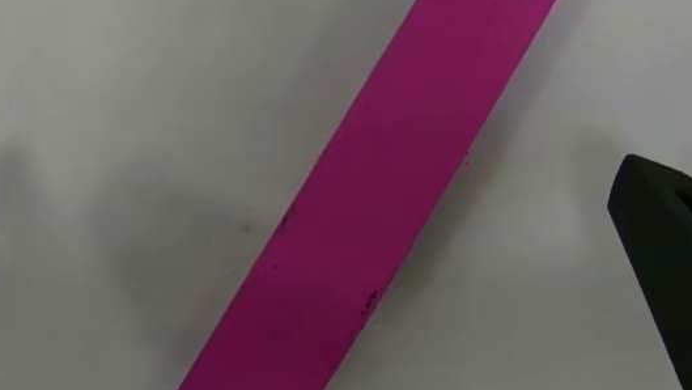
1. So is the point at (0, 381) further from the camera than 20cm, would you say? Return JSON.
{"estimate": false}
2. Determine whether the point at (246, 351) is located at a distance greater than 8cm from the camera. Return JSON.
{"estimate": true}
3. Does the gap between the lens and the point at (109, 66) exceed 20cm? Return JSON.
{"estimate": false}
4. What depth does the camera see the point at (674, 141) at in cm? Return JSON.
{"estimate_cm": 15.3}
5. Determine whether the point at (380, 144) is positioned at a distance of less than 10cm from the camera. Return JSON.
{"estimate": false}
